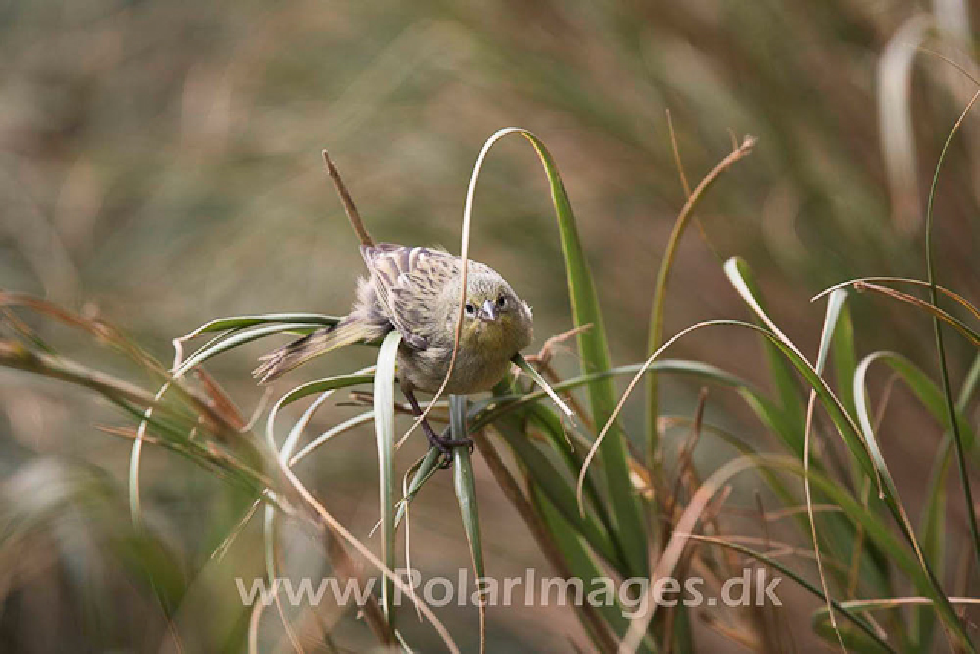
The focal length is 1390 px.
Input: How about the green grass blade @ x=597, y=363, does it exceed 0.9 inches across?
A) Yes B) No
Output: B
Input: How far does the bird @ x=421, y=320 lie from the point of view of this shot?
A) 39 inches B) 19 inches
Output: B
